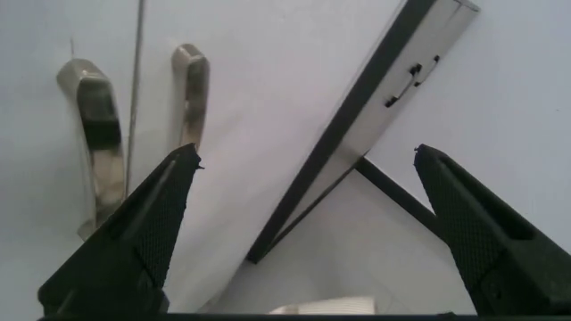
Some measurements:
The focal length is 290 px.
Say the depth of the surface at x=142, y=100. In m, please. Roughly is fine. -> 0.16 m
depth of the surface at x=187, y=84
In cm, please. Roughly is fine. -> 17 cm
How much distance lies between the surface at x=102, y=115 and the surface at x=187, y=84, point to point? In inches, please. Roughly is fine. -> 2 in
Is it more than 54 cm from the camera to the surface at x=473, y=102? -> yes
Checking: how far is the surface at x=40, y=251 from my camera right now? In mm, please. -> 144 mm
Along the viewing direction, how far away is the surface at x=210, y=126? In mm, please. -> 229 mm
